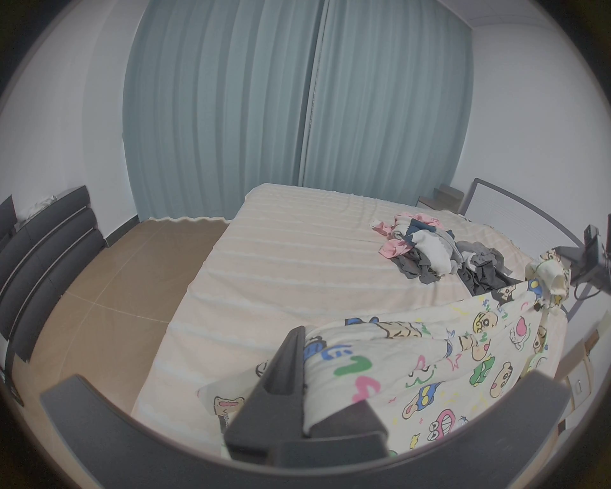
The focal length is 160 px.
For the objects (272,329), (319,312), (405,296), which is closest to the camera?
(272,329)

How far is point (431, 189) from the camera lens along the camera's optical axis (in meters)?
1.541

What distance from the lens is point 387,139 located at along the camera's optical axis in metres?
1.187

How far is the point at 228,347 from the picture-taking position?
0.225 meters

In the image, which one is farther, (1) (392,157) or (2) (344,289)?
(1) (392,157)

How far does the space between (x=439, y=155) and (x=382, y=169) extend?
736 millimetres

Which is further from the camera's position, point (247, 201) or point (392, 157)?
point (392, 157)

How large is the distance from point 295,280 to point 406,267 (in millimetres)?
328

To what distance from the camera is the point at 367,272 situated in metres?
0.430

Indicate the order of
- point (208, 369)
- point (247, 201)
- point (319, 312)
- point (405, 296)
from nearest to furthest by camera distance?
1. point (208, 369)
2. point (319, 312)
3. point (405, 296)
4. point (247, 201)

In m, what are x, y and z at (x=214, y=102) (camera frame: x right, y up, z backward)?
(-0.668, 1.061, -0.893)

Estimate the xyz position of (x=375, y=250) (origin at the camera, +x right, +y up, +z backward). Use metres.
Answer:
(0.237, -0.021, -0.530)

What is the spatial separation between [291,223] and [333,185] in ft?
3.021

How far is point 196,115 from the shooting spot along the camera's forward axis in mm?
922

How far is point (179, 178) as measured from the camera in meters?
1.173

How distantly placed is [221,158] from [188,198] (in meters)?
0.493

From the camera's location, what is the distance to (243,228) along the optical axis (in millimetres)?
553

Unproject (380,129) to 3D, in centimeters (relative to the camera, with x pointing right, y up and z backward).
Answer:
(63.8, 96.5, -113.3)

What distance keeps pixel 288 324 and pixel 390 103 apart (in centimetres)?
167.8

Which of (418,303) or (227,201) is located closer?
(418,303)

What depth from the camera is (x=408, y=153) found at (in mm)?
1258

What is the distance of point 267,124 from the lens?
1.049 m

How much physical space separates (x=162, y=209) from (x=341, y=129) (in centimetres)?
178.0
